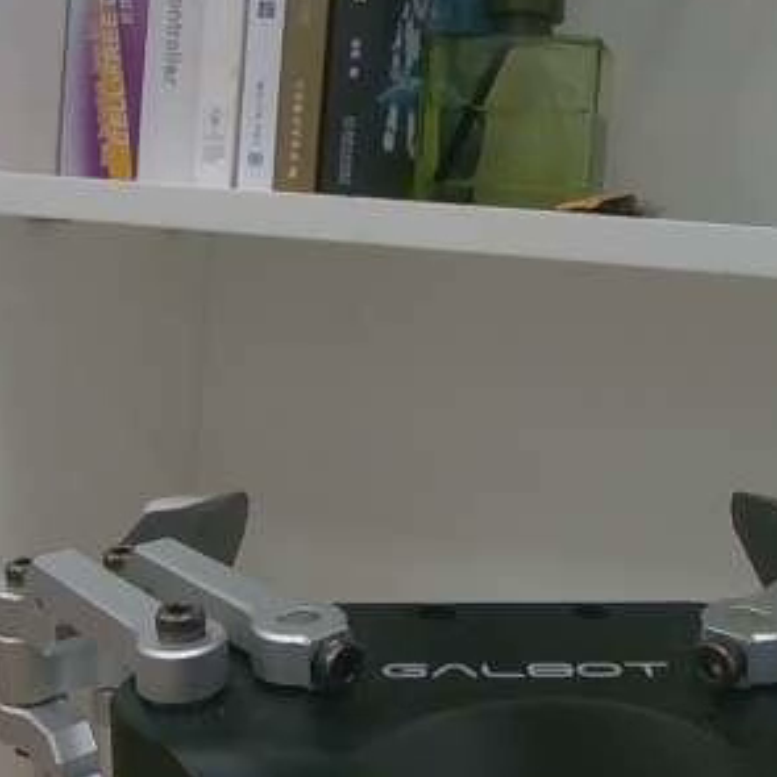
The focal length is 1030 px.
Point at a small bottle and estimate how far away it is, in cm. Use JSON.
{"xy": [514, 96], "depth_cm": 49.9}
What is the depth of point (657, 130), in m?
0.60
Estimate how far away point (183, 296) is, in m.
0.63
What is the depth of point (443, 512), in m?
0.63
